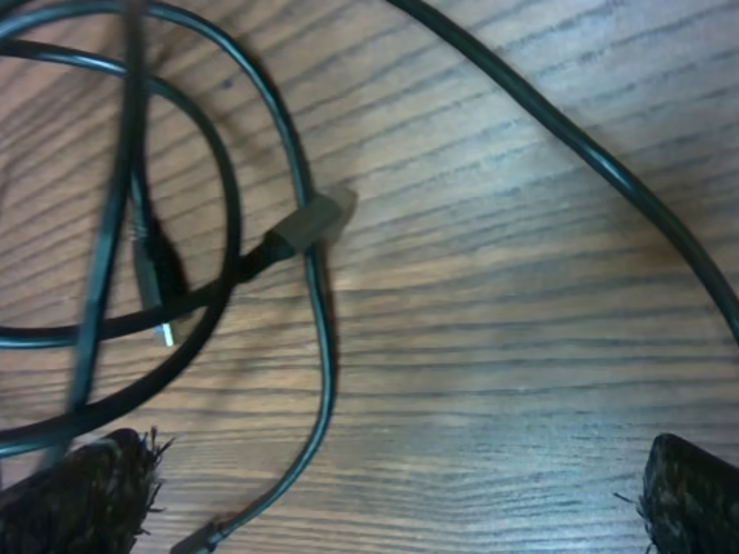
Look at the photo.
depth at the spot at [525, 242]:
14 cm.
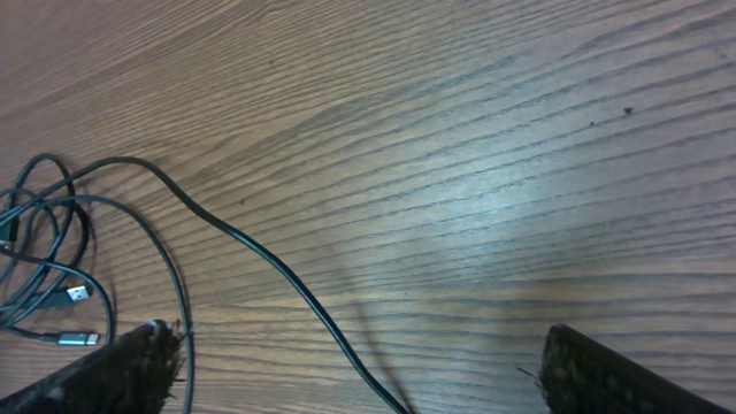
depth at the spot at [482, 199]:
20 cm.
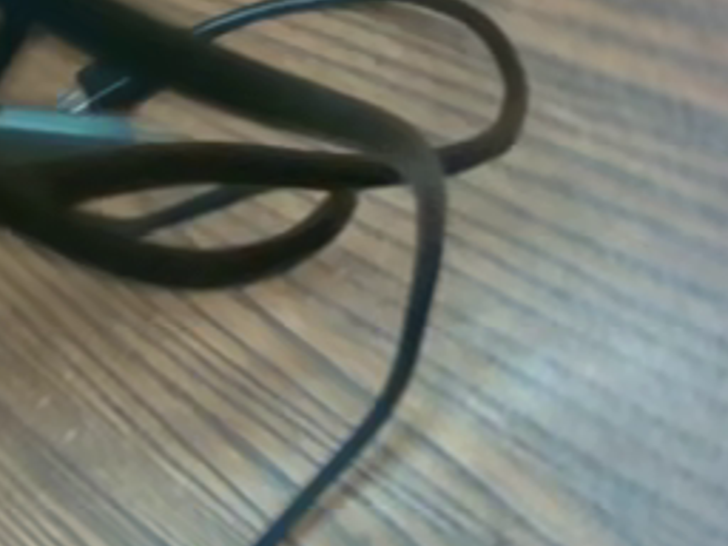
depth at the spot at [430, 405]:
24 cm.
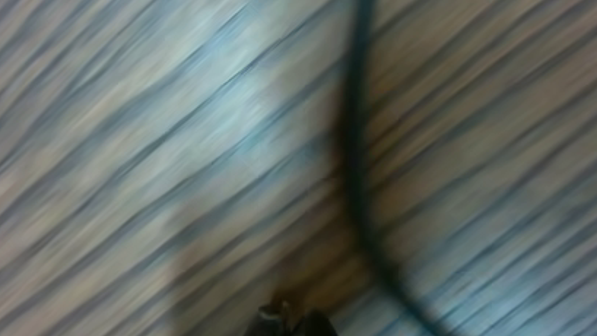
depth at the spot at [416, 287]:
10 cm.
